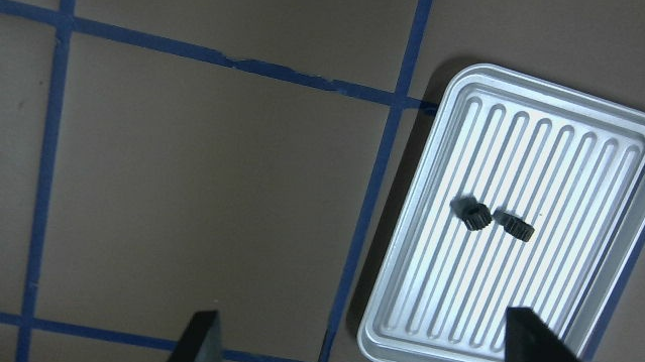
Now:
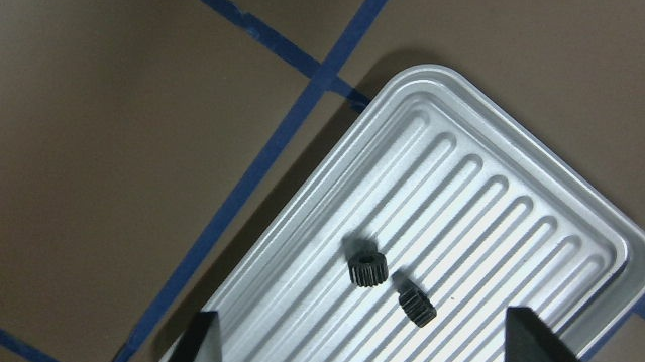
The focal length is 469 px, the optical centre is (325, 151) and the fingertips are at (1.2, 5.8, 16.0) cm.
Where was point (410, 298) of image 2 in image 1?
[512, 225]
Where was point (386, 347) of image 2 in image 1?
[506, 265]
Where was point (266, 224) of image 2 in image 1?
[397, 213]
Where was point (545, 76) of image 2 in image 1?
[550, 39]
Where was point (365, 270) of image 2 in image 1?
[476, 218]
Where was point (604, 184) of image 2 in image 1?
[619, 95]
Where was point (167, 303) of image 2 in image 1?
[345, 292]
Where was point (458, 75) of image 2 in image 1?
[491, 65]
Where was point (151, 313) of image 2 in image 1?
[338, 302]
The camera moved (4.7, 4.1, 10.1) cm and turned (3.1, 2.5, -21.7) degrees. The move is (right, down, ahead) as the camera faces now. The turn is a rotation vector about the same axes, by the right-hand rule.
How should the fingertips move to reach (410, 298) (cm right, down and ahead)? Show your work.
Match in image 1: (512, 225)
Lens distortion: small
Without the rotation = (512, 225) rotated by (-3.1, -2.5, 21.7) degrees = (447, 310)
Disparity in x = 447 - 410 = 37 px
Pixels from centre = 447 - 325 = 122 px
Depth = (focal length * move right - pixels from centre * move ahead) / disparity = (469 * 4.7 - 122 * 10.1) / 37 = (2204.3 - 1232.2) / 37 = 972.1 / 37 = 26.3 cm
Right of the camera = (x - centre x) * depth / focal length = (410 - 325) * 26.3 / 469 = 4.8 cm
Down from the camera = (y - centre y) * depth / focal length = (298 - 151) * 26.3 / 469 = 8.2 cm
Offset = (right, down, depth) - fingertips = (4.8, 8.2, 26.3) - (1.2, 5.8, 16.0) = (3.6, 2.4, 10.3) cm
Would the fingertips close on that exact spot? no
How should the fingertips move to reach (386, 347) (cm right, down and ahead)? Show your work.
Match in image 1: (506, 265)
Lens distortion: small
Without the rotation = (506, 265) rotated by (-3.1, -2.5, 21.7) degrees = (427, 346)
Disparity in x = 427 - 386 = 41 px
Pixels from centre = 427 - 325 = 102 px
Depth = (focal length * move right - pixels from centre * move ahead) / disparity = (469 * 4.7 - 102 * 10.1) / 41 = (2204.3 - 1030.2) / 41 = 1174.1 / 41 = 28.6 cm
Right of the camera = (x - centre x) * depth / focal length = (386 - 325) * 28.6 / 469 = 3.7 cm
Down from the camera = (y - centre y) * depth / focal length = (347 - 151) * 28.6 / 469 = 12.0 cm
Offset = (right, down, depth) - fingertips = (3.7, 12.0, 28.6) - (1.2, 5.8, 16.0) = (2.5, 6.2, 12.6) cm
Would the fingertips close on that exact spot? no
